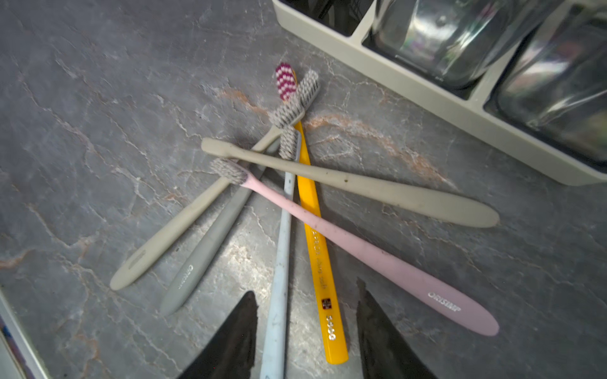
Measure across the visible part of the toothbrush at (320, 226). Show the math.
True size ≈ 19.5 cm
Opposite edges: (212, 162), (498, 331)
Apparent size = sqrt((498 - 212)^2 + (331 - 162)^2) = 332 px
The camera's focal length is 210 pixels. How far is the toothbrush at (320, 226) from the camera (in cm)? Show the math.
Depth = focal length * true size / apparent size = 210 * 19.5 / 332 = 12.3 cm
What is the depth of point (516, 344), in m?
0.12
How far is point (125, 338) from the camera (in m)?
0.16
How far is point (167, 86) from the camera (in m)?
0.17
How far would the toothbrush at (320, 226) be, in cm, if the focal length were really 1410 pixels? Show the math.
Depth = focal length * true size / apparent size = 1410 * 19.5 / 332 = 82.8 cm
